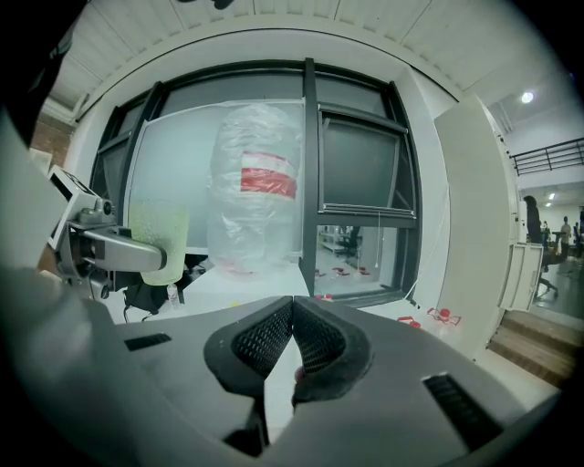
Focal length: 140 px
- camera-to-spot at 353,281 distance: 48 inches
- camera-to-spot at 292,290 distance: 12 inches
- camera-to-spot at 209,291 distance: 10 inches
- camera-to-spot at 351,262 distance: 48 inches
- camera-to-spot at 194,312 distance: 10 inches
